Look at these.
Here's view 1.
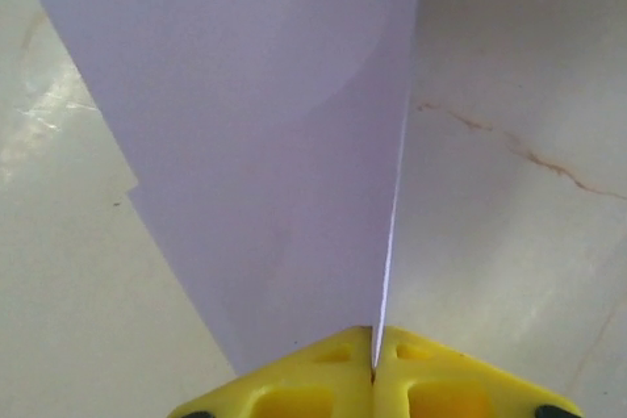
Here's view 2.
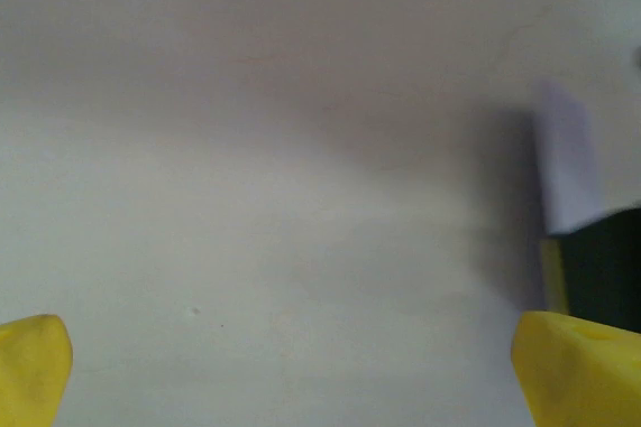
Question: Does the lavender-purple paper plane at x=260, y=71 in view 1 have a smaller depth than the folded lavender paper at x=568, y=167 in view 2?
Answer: yes

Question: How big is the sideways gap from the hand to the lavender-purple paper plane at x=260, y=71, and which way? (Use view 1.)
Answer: 23 millimetres to the left

